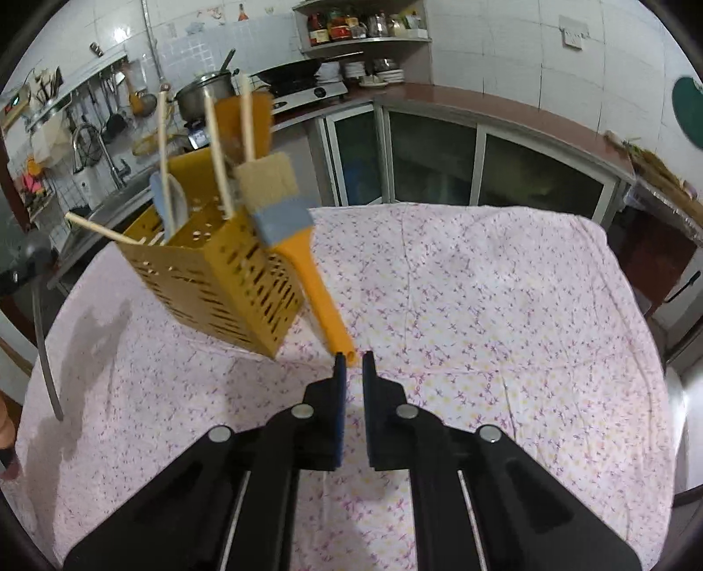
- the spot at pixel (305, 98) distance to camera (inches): 34.8
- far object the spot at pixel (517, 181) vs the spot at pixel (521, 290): spot at pixel (517, 181)
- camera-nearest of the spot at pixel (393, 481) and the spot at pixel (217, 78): spot at pixel (393, 481)
